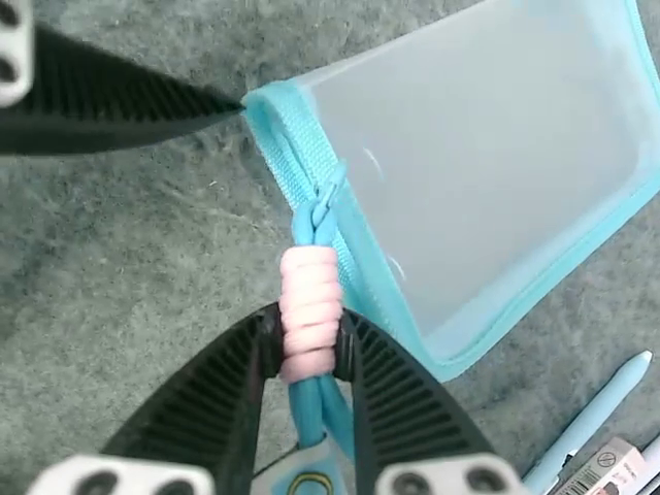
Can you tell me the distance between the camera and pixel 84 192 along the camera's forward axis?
0.214m

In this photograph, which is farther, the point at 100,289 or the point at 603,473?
the point at 603,473

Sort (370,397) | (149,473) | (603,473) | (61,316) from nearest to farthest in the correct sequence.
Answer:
(149,473), (370,397), (61,316), (603,473)

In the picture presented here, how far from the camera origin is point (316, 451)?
0.123 meters

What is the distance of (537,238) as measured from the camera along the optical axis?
259 millimetres

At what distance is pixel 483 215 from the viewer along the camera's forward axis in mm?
246

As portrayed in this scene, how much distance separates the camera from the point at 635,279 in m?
0.269

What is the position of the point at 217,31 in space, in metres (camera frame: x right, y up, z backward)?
(-0.059, 0.103, -0.223)

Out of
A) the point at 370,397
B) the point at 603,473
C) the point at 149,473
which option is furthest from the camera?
the point at 603,473

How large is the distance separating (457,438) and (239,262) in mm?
161

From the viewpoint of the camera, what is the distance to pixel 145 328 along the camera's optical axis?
0.222 metres

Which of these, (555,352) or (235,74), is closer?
(235,74)

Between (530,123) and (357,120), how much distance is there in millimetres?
101

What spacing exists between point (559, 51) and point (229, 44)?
178mm

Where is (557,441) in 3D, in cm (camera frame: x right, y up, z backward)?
(12.1, -10.8, -25.9)

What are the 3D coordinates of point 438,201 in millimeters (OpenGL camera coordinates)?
(50, 24, -236)

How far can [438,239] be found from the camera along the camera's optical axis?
236 millimetres

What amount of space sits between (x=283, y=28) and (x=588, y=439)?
279mm

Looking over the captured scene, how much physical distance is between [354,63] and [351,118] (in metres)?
0.033

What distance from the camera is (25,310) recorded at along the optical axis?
212 mm

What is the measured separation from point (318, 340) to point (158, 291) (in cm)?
12.5

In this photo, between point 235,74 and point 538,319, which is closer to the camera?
point 235,74

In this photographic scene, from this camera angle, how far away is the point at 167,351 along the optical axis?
22.4 cm
